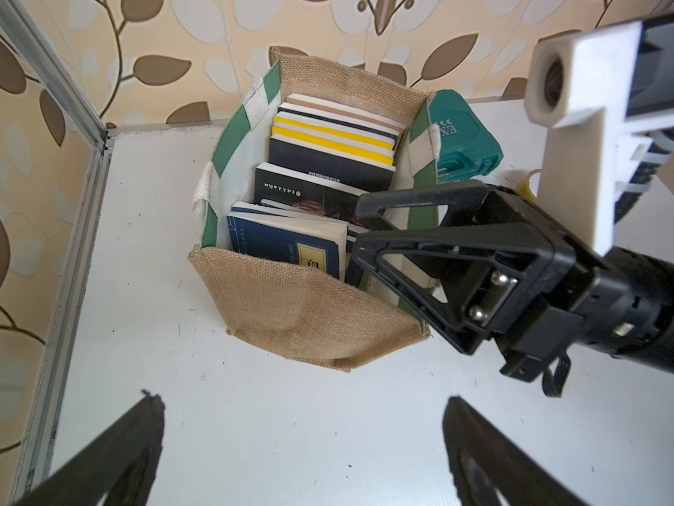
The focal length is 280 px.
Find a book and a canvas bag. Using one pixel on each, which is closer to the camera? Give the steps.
Book: at (298, 155), depth ≈ 32.7 cm
Canvas bag: at (306, 317), depth ≈ 26.4 cm
Compare the depths: 26.4 < 32.7
Closer to the camera: canvas bag
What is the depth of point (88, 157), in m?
0.597
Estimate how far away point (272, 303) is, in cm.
25.9
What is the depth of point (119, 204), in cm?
51.2
